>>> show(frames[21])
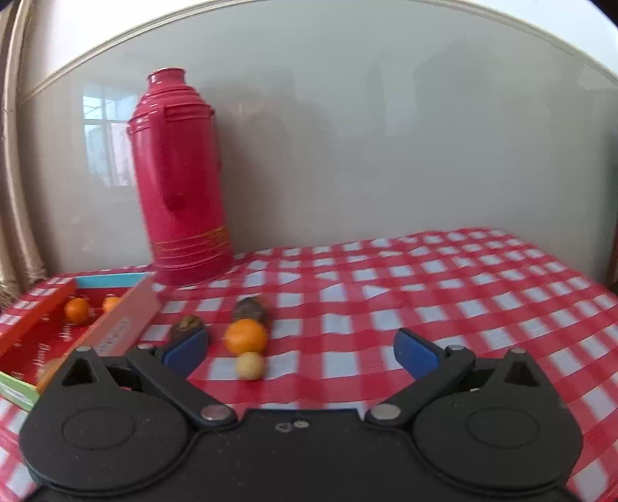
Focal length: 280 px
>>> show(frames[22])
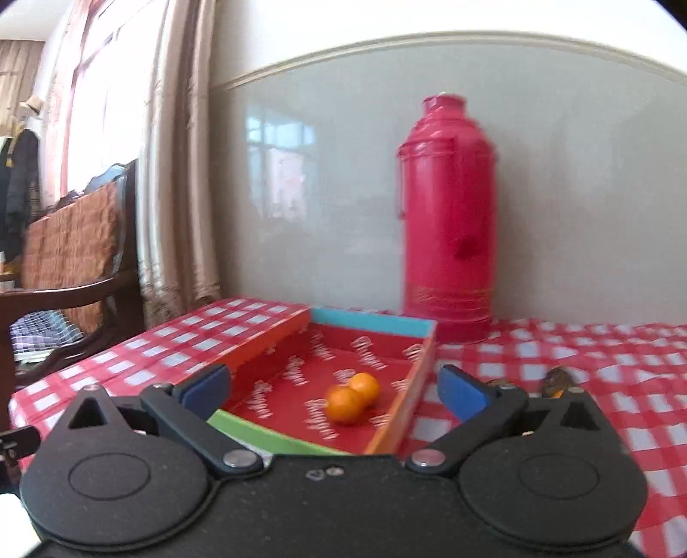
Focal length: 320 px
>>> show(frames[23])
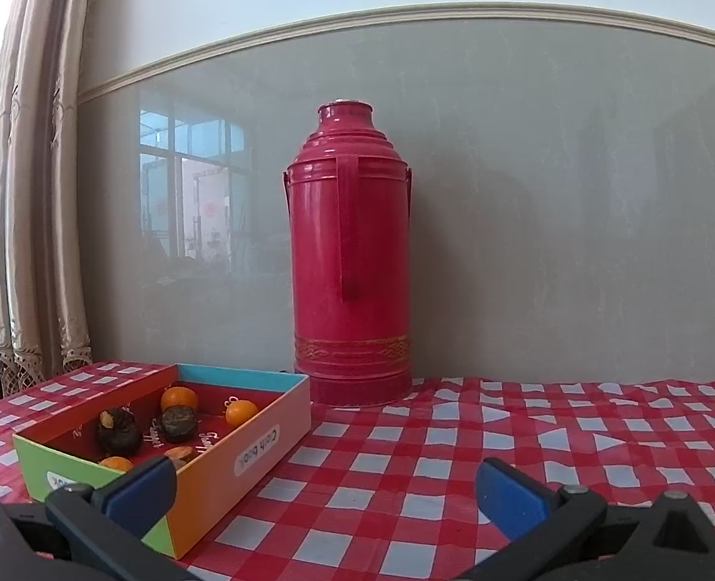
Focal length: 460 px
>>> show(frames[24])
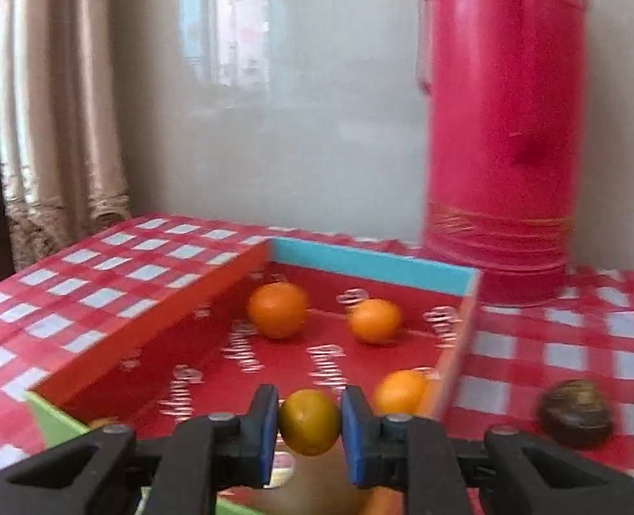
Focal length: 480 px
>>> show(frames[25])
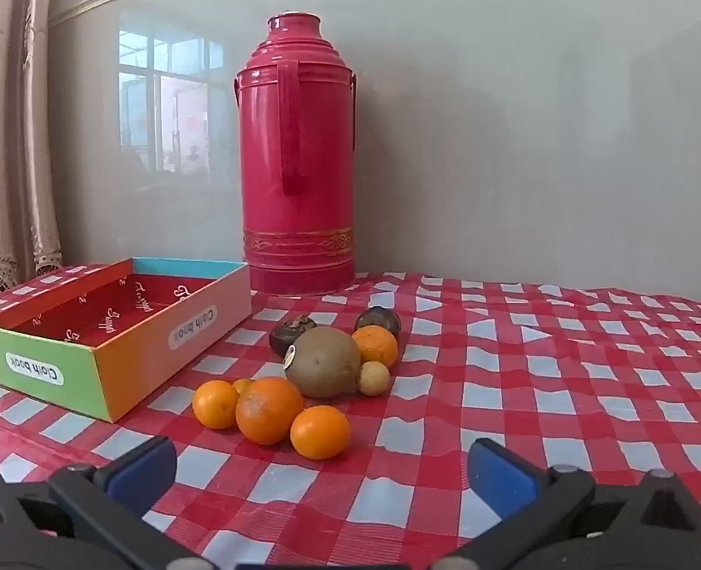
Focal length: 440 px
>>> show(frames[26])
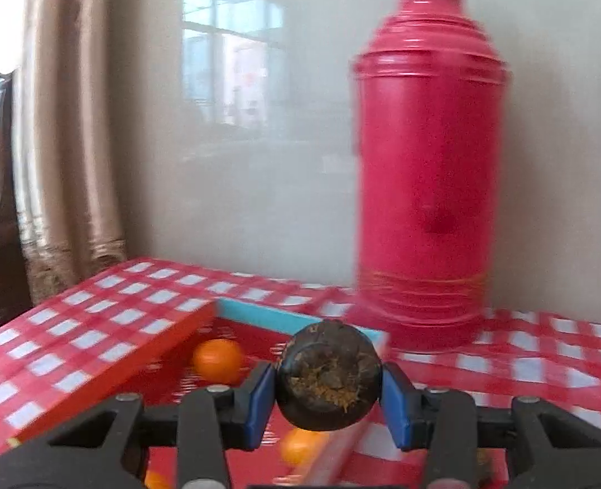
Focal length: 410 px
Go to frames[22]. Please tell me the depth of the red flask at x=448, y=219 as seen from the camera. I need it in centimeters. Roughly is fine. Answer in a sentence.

The range from the camera to the red flask at x=448, y=219 is 38 centimetres.

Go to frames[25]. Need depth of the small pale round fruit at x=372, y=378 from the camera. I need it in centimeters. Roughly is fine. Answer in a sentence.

Seen from the camera, the small pale round fruit at x=372, y=378 lies at a depth of 31 centimetres.

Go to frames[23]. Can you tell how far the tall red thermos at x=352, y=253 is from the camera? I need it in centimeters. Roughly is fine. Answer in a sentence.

The depth of the tall red thermos at x=352, y=253 is 48 centimetres.

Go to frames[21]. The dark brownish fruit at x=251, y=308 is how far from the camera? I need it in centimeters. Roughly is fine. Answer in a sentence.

From where the picture was taken, the dark brownish fruit at x=251, y=308 is about 29 centimetres away.

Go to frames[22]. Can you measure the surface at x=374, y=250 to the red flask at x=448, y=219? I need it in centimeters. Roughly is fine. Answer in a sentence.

A string stretched from the surface at x=374, y=250 to the red flask at x=448, y=219 would measure 23 centimetres.

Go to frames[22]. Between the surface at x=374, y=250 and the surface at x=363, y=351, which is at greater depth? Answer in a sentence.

Of the two, the surface at x=374, y=250 and the surface at x=363, y=351, the farther is the surface at x=374, y=250.

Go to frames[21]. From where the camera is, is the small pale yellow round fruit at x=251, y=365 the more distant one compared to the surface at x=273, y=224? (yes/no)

No

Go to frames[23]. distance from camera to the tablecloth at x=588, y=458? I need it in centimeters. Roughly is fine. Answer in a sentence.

The distance between the lens and the tablecloth at x=588, y=458 is 35 centimetres.

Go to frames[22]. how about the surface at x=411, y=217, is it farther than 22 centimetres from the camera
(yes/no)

Yes

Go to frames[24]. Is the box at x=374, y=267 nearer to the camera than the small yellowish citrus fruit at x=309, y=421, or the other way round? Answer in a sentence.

When the small yellowish citrus fruit at x=309, y=421 and the box at x=374, y=267 are compared by distance to the camera, the closer is the small yellowish citrus fruit.

